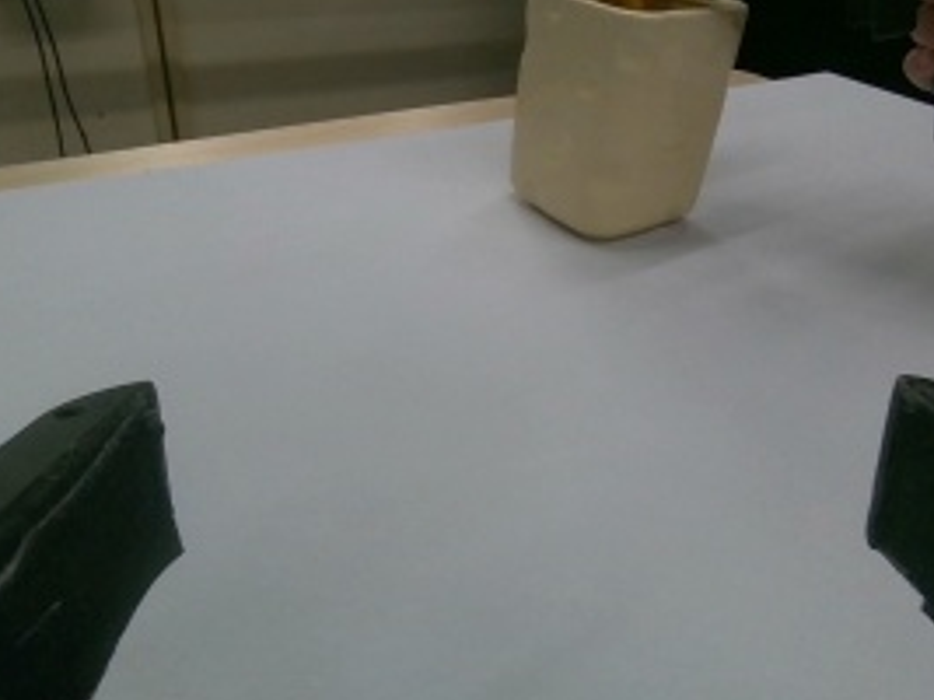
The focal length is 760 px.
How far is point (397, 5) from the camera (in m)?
1.59
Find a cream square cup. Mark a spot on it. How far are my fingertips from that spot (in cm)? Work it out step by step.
Where the fingertips would meet: pixel (510, 411), depth ≈ 11.4 cm
Cream square cup: pixel (620, 82), depth ≈ 32.7 cm
Ahead = object depth - fingertip depth = 32.7 - 11.4 = 21.3 cm
Right of the fingertips ≈ 6.6 cm
Down from the fingertips ≈ -12.8 cm
Straight-line distance = sqrt(ahead^2 + right^2 + down^2) = sqrt(21.3^2 + 6.6^2 + (-12.8)^2) = 25.7 cm
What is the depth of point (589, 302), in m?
0.33
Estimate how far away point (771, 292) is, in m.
0.35
